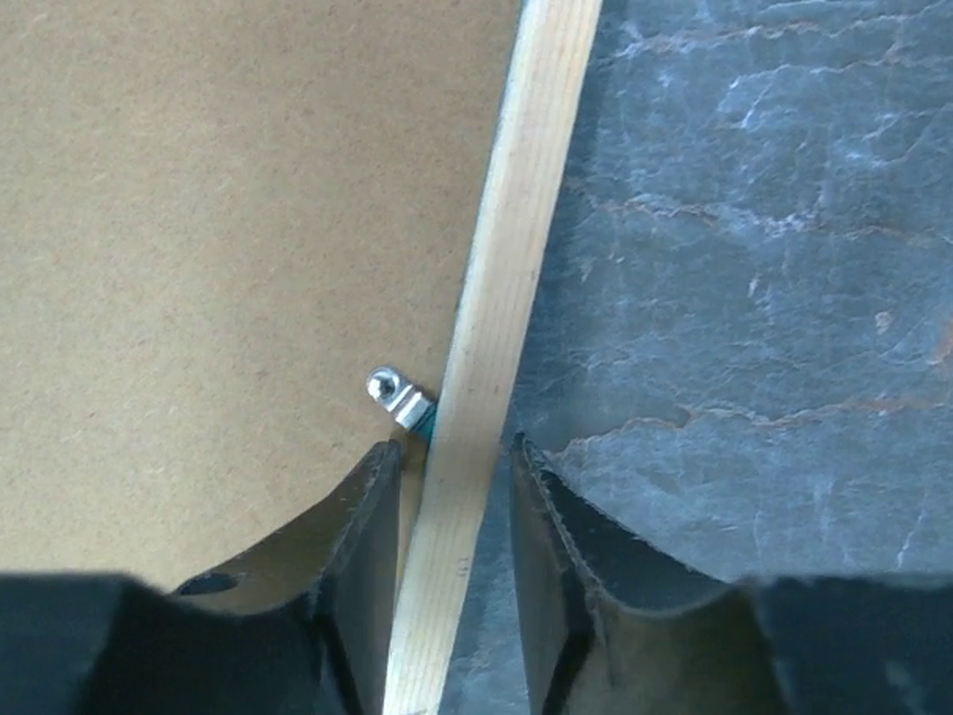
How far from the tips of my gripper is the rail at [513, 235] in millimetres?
About 49 mm

